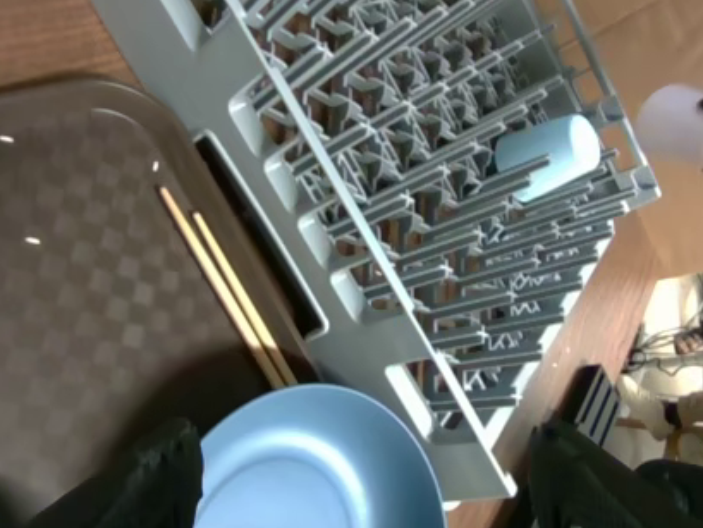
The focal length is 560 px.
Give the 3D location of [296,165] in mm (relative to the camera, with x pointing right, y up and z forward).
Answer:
(-32, 58, 331)

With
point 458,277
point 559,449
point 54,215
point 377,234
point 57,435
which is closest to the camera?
point 559,449

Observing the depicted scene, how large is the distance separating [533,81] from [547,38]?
0.175ft

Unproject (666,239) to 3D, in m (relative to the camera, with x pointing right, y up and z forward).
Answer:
(0.505, 0.039, 0.873)

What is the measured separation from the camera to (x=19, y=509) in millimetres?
264

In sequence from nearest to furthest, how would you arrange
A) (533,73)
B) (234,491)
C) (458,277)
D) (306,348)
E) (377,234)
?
(234,491) < (306,348) < (377,234) < (458,277) < (533,73)

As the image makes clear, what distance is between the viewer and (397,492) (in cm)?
36.9

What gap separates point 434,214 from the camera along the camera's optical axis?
50.1 cm

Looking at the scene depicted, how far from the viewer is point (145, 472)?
7.4 centimetres

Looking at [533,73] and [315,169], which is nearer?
[315,169]

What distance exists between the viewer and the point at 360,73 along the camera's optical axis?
489 millimetres

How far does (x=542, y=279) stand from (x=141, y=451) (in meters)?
0.57

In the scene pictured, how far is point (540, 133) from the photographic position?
541mm

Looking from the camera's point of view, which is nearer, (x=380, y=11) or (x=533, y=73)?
(x=380, y=11)

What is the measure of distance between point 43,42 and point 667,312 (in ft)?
11.32

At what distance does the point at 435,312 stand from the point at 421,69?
0.24 meters

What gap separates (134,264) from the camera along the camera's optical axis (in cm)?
32.6

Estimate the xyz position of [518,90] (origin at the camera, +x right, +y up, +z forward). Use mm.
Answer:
(202, 210, 663)

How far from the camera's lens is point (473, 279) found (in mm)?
494

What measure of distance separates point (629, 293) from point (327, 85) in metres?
0.56

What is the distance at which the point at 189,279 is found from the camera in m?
0.35

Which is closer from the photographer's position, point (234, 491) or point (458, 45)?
point (234, 491)

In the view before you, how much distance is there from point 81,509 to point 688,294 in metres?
3.85
